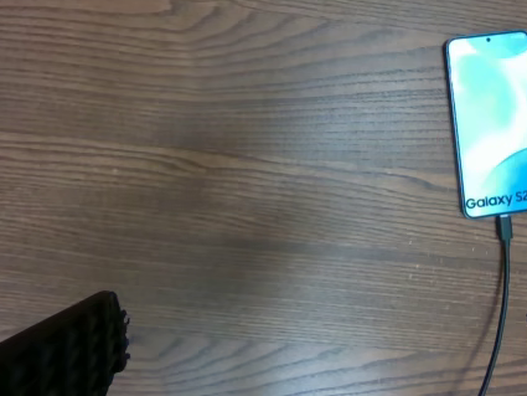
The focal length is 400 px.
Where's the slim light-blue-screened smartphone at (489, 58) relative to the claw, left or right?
right
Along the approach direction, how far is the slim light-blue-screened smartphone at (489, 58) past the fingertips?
approx. 28.1 cm
